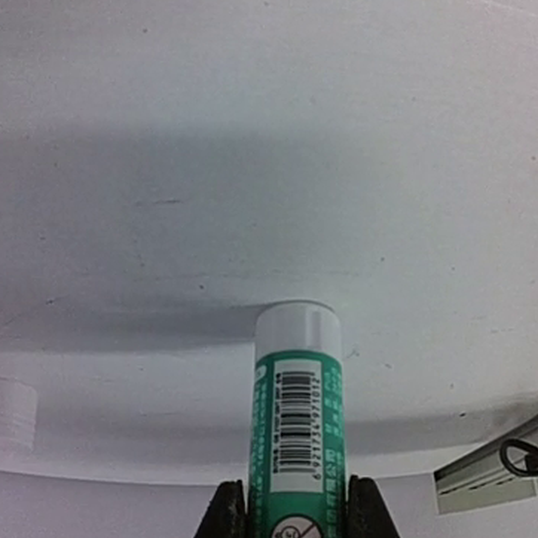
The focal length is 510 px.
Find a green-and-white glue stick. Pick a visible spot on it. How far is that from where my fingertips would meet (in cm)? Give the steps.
Where the fingertips would meet: at (297, 505), depth ~ 9.3 cm
Green-and-white glue stick: at (297, 458), depth ~ 8.4 cm
Ahead = object depth - fingertip depth = 8.4 - 9.3 = -0.9 cm
Right of the fingertips ~ 0.0 cm
Down from the fingertips ~ -1.5 cm
Straight-line distance = sqrt(ahead**2 + right**2 + down**2) = sqrt((-0.9)**2 + 0.0**2 + (-1.5)**2) = 1.7 cm
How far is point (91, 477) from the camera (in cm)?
31.5
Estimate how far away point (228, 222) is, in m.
0.09
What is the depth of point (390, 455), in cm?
28.5
